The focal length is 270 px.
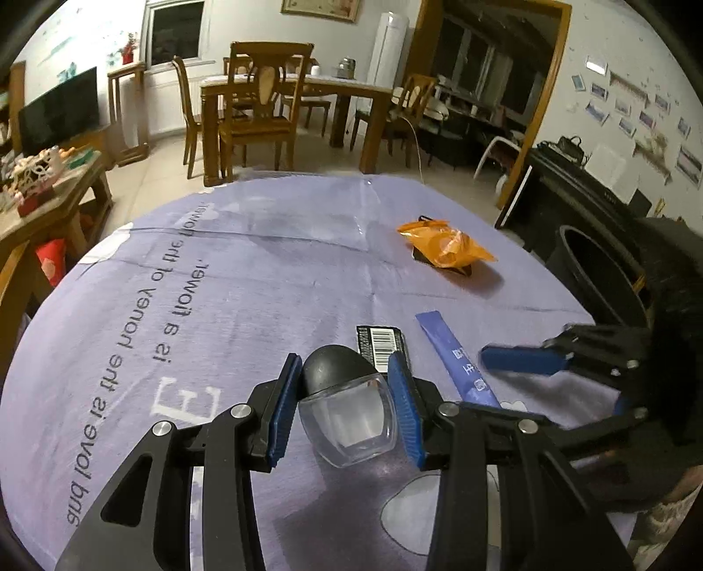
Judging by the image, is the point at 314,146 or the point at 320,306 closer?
the point at 320,306

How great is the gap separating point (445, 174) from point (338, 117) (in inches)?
49.03

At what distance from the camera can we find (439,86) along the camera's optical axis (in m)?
2.82

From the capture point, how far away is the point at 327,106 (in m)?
2.47

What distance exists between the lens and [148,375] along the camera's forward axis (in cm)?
12.1

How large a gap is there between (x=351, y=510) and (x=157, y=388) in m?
0.12

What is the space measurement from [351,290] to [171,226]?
0.548 feet

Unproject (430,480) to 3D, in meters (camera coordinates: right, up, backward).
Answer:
(0.044, -0.097, -0.112)

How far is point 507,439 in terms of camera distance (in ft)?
0.20

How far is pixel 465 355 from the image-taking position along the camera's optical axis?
16.4 cm

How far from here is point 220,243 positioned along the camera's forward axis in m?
0.20

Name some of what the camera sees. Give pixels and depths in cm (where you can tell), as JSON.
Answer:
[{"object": "black bin", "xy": [602, 272]}, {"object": "black cap", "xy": [335, 369], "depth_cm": 10.6}, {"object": "lavender tablecloth", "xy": [264, 308], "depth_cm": 16.9}]

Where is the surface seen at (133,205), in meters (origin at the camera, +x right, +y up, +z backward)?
(-1.481, 0.617, -1.384)

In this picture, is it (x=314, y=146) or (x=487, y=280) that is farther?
(x=314, y=146)

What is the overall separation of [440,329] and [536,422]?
119 mm

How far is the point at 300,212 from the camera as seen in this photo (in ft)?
0.80

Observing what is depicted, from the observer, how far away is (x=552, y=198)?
1.55 meters

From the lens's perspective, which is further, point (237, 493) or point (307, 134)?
point (307, 134)
